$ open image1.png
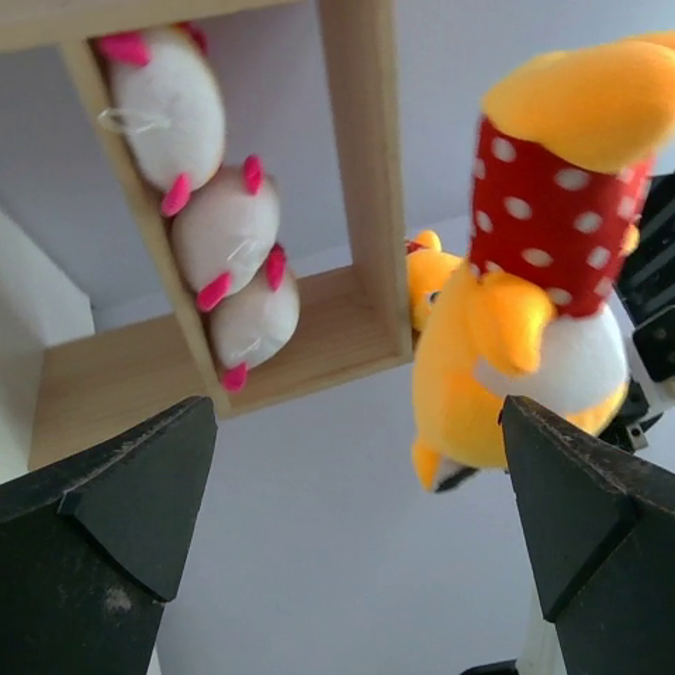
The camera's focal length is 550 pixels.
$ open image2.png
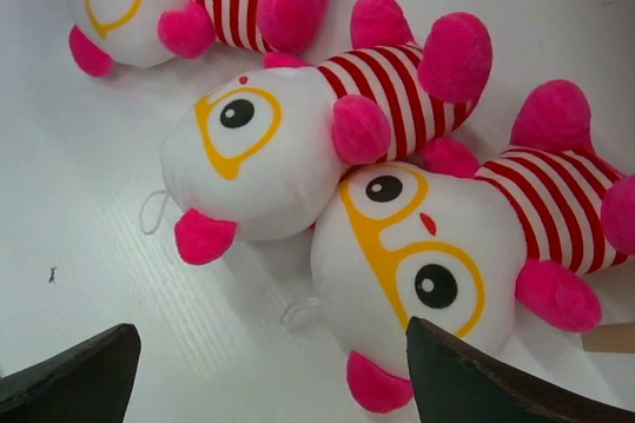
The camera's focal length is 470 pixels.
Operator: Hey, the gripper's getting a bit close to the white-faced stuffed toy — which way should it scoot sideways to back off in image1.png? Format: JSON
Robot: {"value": "right"}
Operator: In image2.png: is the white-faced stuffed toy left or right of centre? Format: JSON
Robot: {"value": "left"}
